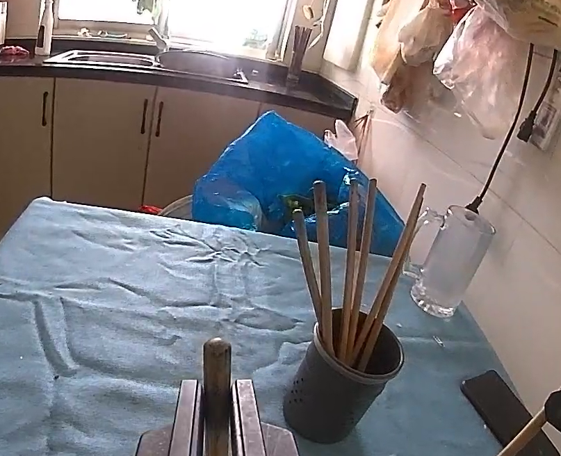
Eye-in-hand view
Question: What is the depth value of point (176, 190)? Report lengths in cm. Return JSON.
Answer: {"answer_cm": 156.7}

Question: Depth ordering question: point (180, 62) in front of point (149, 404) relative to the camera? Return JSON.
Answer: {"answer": false}

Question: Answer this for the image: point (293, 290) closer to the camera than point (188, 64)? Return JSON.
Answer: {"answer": true}

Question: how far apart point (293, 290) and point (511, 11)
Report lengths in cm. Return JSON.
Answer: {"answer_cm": 57.3}

